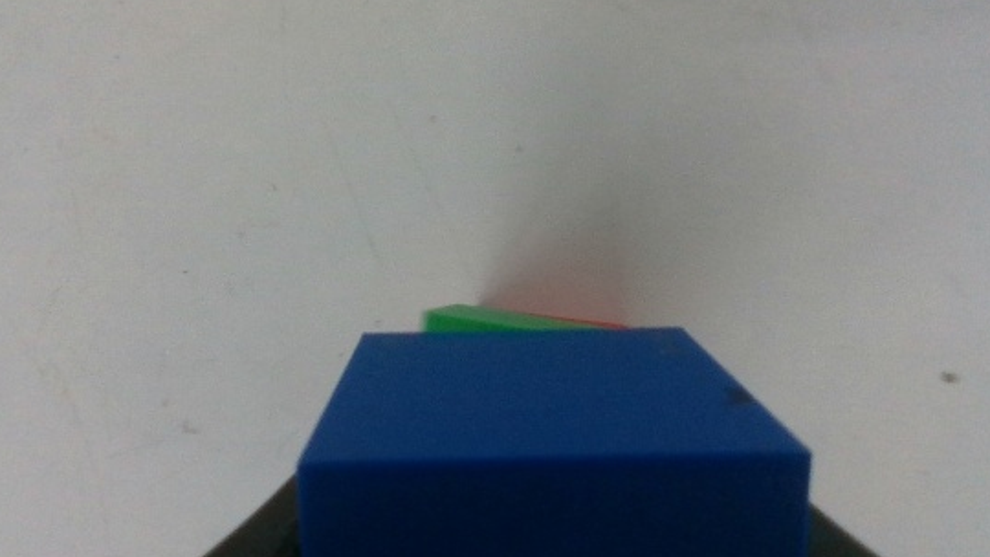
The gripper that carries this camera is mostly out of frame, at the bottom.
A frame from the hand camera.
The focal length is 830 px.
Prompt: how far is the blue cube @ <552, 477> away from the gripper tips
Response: 27 mm

